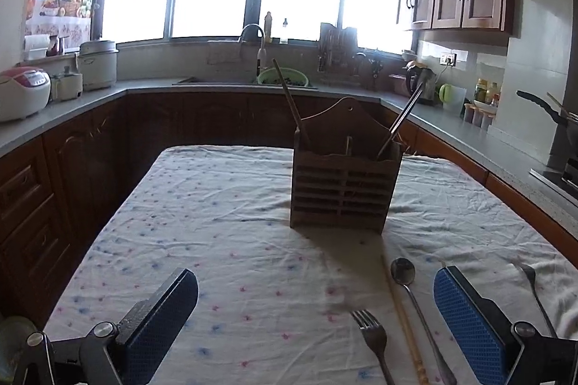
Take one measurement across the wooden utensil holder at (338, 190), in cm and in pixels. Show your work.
Real size ≈ 14.3 cm
Opposite edges: (291, 177), (393, 191)
Size in the image = sqrt((393 - 291)^2 + (191 - 177)^2) = 103 px
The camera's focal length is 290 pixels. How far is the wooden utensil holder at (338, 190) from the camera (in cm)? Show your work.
Distance from the camera = focal length * real size / size in the image = 290 * 14.3 / 103 = 40.3 cm
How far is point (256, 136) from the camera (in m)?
1.511
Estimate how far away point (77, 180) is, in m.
0.914
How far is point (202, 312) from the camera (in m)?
0.254
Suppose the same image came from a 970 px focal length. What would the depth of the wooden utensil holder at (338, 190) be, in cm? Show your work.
Distance from the camera = focal length * real size / size in the image = 970 * 14.3 / 103 = 134.7 cm
